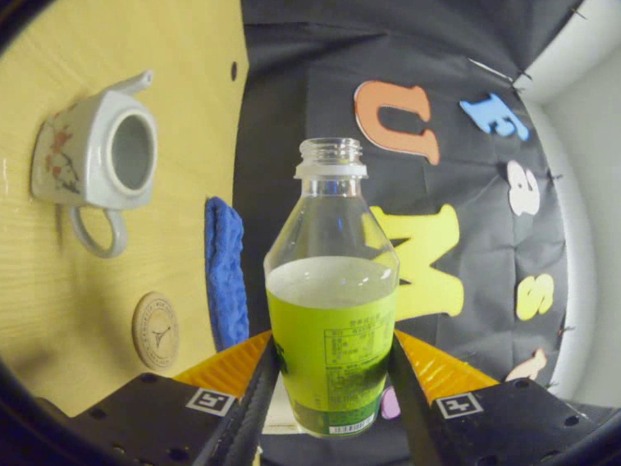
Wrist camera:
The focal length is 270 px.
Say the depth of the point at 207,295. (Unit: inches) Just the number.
17.2
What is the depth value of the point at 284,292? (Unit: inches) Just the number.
4.1
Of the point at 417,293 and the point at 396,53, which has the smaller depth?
point at 417,293
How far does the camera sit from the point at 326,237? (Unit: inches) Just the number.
4.0
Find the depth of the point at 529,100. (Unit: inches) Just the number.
38.9
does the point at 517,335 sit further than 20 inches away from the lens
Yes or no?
Yes.
